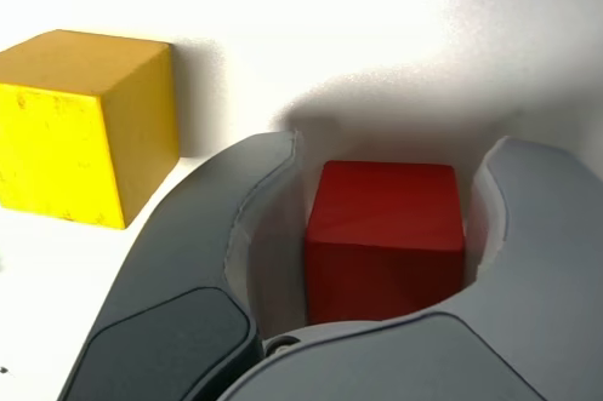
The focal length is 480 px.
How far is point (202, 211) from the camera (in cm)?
9.1
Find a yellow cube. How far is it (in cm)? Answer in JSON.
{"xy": [68, 112], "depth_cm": 11.2}
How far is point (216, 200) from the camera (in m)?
0.094
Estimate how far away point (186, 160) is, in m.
0.164
